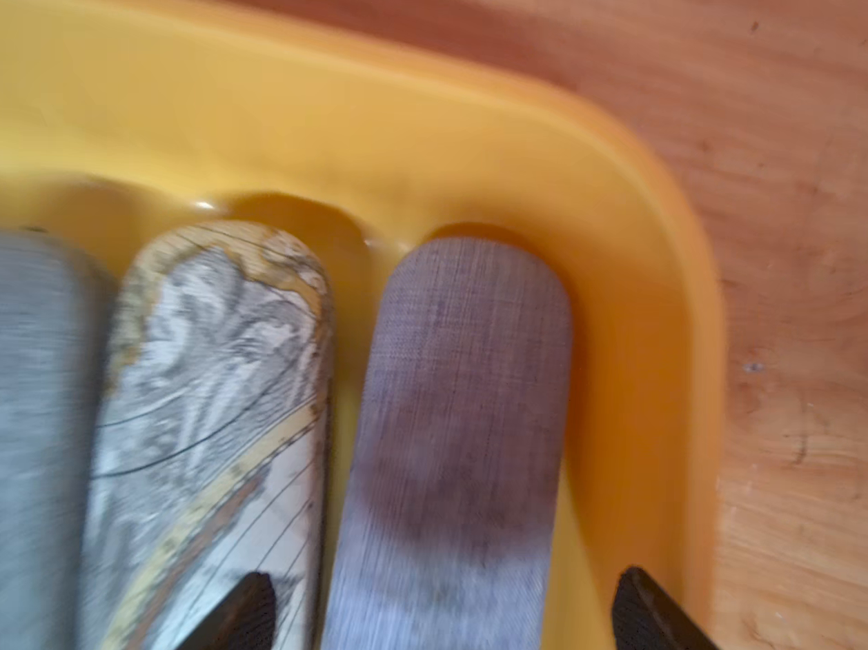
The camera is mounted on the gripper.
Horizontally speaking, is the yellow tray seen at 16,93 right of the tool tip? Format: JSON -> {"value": false}
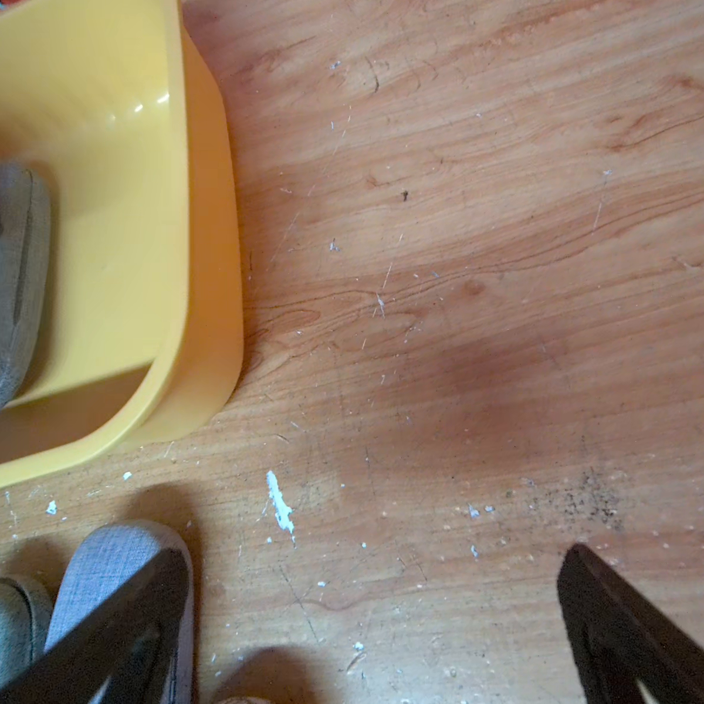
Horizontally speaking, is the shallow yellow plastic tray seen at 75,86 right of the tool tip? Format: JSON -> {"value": false}
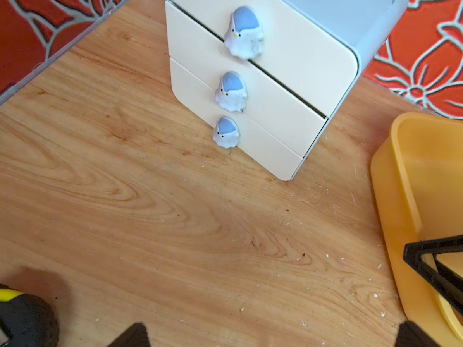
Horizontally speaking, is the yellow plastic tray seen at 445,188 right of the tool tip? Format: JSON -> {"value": true}
